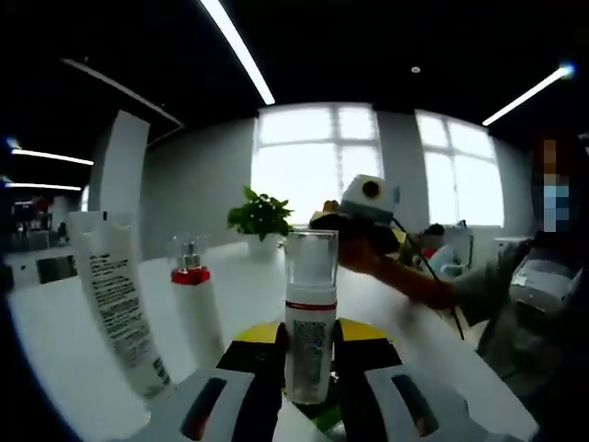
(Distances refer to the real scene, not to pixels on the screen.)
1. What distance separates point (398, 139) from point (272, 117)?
approx. 1815 mm
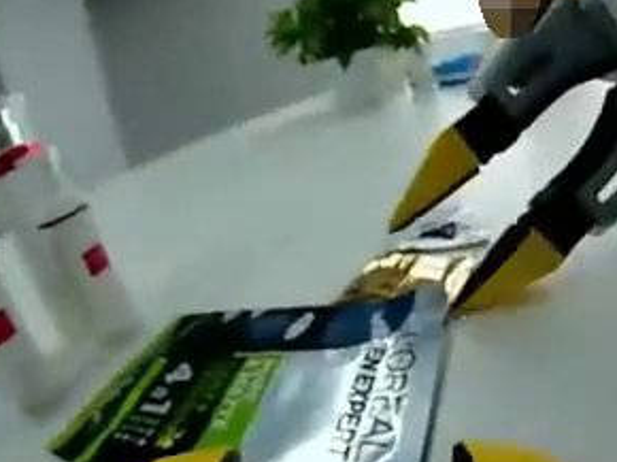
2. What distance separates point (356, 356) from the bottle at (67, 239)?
approx. 164 mm
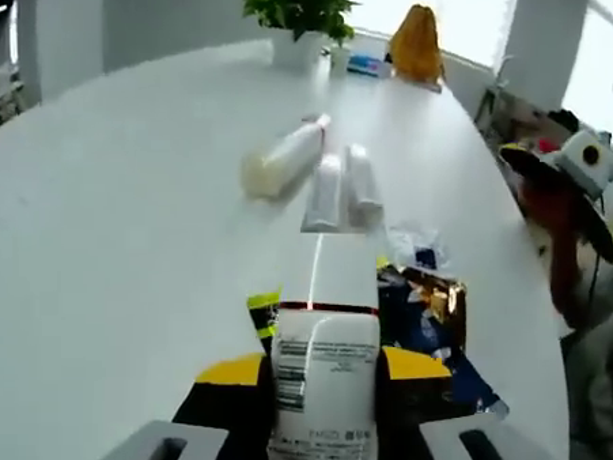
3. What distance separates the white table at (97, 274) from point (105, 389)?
approx. 94 mm
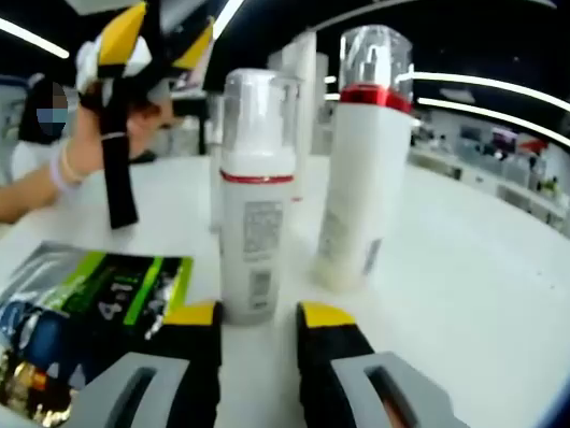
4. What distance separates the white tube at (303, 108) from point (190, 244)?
approx. 153 mm
